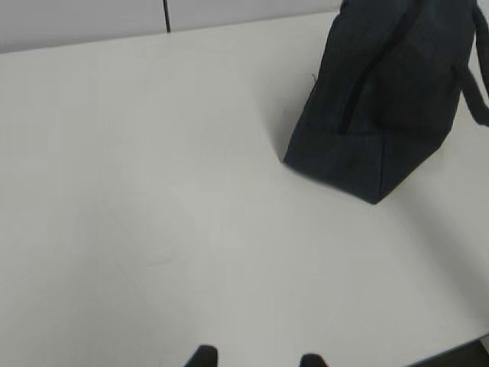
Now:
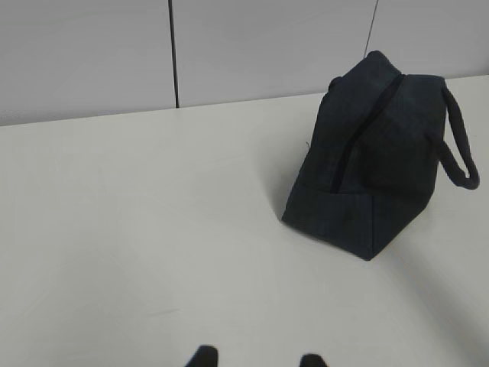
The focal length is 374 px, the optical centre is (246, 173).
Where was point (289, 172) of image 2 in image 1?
[292, 107]
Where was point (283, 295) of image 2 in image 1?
[283, 241]
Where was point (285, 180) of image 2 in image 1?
[288, 117]
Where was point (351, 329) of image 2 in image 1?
[352, 274]
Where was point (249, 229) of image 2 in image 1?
[248, 172]
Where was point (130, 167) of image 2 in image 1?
[118, 104]
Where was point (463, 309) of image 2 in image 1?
[470, 253]
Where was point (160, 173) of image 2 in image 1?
[151, 110]
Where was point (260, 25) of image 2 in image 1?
out of view
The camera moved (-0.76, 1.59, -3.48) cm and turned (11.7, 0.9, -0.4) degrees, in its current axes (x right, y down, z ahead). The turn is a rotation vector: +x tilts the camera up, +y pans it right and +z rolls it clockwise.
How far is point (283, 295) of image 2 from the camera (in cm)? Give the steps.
In image 1: (283, 241)
Lens distortion: small
Without the rotation = (283, 241) rotated by (-11.7, -0.9, 0.4) degrees = (278, 324)
Shift in y = 324 - 295 = 29 px
Pixels from centre = 324 - 173 = 151 px
Depth = (focal length × move down - pixels from centre × move ahead) / shift = (374 × 1.59 - 151 × (-3.48)) / 29 = (594.66 - (-525.48)) / 29 = 1120.14 / 29 = 38.6 cm
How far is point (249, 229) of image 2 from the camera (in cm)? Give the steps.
In image 1: (248, 172)
Lens distortion: small
Without the rotation = (248, 172) rotated by (-11.7, -0.9, 0.4) degrees = (242, 249)
Shift in y = 249 - 229 = 20 px
Pixels from centre = 249 - 173 = 76 px
Depth = (focal length × move down - pixels from centre × move ahead) / shift = (374 × 1.59 - 76 × (-3.48)) / 20 = (594.66 - (-264.48)) / 20 = 859.14 / 20 = 43.0 cm
